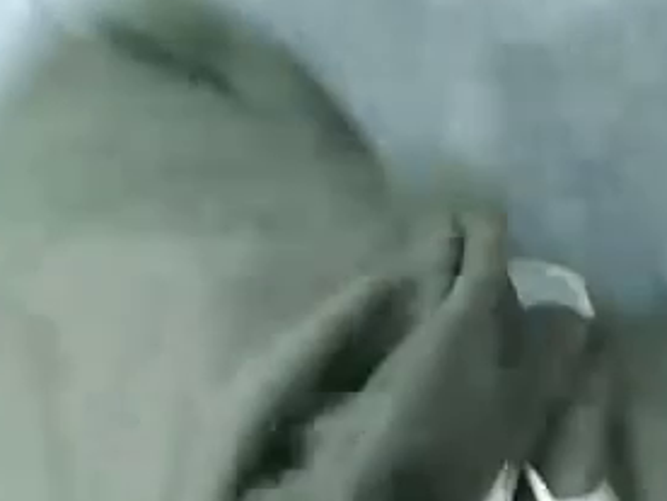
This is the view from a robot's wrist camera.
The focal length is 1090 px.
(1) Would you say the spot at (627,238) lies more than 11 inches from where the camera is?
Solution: No.
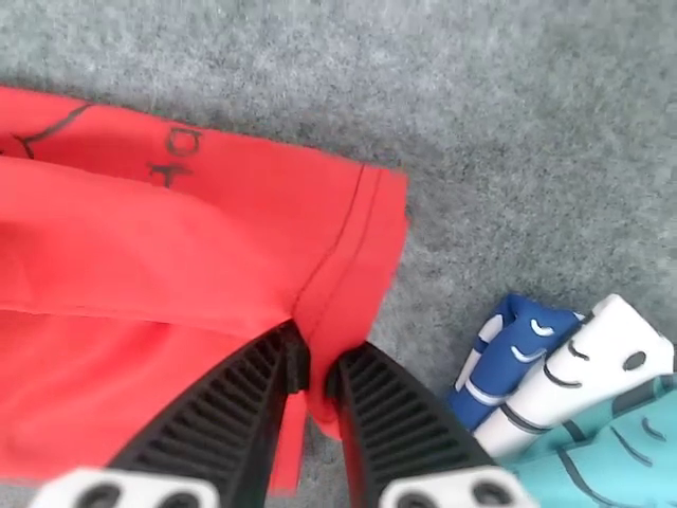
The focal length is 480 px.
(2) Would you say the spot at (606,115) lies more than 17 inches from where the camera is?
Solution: No.
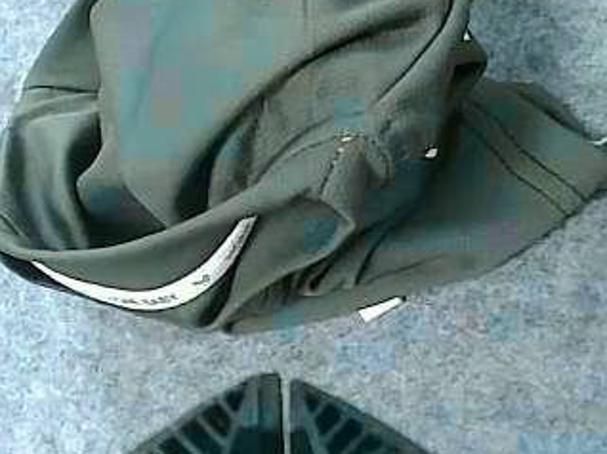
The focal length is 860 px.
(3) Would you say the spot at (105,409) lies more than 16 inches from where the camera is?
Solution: No.
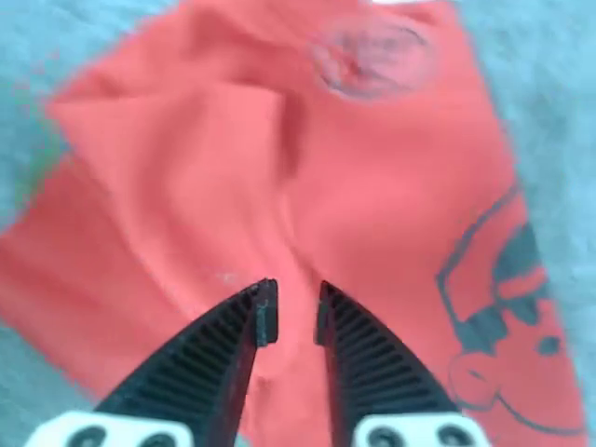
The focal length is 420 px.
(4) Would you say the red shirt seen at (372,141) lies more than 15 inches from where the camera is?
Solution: No.
